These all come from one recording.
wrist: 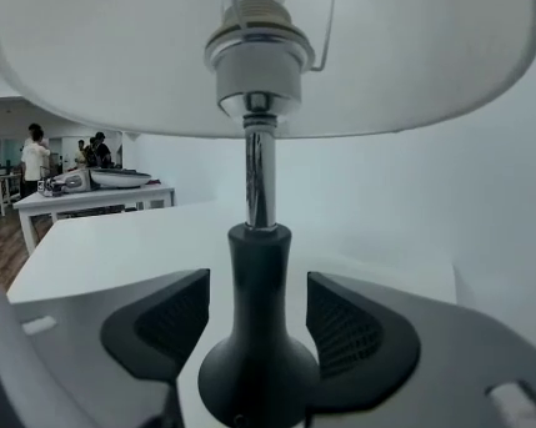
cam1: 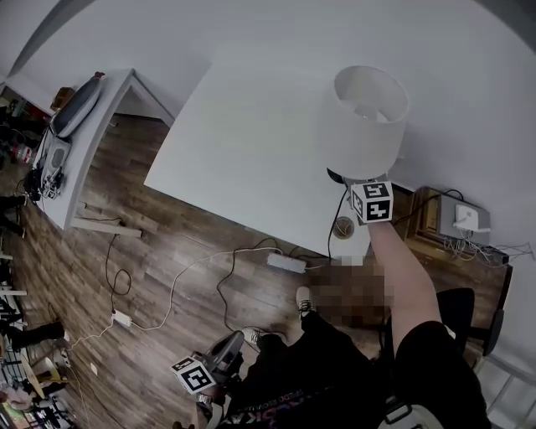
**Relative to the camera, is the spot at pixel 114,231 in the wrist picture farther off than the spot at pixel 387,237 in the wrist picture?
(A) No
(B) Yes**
B

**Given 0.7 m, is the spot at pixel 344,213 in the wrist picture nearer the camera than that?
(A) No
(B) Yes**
B

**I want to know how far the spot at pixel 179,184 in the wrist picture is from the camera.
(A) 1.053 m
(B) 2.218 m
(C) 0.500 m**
A

